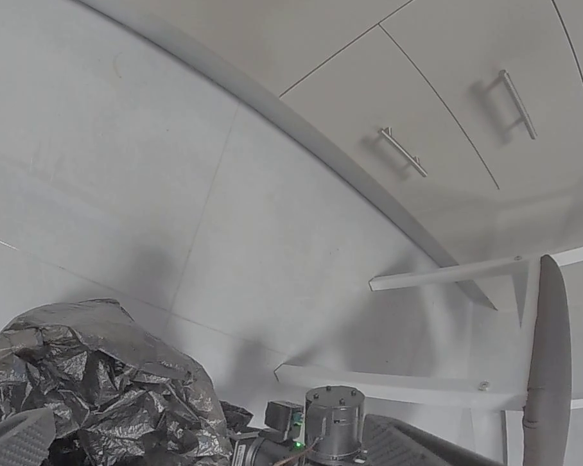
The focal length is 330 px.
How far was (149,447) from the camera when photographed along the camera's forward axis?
0.25 meters

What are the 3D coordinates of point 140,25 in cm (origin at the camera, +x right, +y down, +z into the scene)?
(-25.7, -39.5, 52.1)

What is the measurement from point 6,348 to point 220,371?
0.41 m

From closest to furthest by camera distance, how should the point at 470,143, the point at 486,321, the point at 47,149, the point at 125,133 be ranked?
the point at 47,149 → the point at 125,133 → the point at 470,143 → the point at 486,321

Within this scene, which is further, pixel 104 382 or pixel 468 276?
pixel 468 276

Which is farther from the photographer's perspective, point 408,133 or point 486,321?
point 486,321

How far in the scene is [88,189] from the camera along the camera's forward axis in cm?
42.9

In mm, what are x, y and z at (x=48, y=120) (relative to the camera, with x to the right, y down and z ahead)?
(-352, -180, 401)

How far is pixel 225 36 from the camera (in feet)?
1.60

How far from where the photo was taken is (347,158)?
775 millimetres

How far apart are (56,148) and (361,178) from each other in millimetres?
667

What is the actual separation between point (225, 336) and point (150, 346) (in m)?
0.35

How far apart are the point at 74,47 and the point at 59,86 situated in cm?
8.9

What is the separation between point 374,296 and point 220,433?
680mm

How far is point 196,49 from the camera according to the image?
560 mm

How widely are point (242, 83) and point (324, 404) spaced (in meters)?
0.58

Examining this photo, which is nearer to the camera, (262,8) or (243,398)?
(262,8)

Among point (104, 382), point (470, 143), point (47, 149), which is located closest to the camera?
point (104, 382)

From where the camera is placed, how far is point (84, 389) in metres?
0.19

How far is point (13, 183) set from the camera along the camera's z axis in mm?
351

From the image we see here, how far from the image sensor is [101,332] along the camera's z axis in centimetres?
18.4

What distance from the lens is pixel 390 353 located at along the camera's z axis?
0.88 meters

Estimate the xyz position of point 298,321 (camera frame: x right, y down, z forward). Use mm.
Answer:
(19, 177, 668)
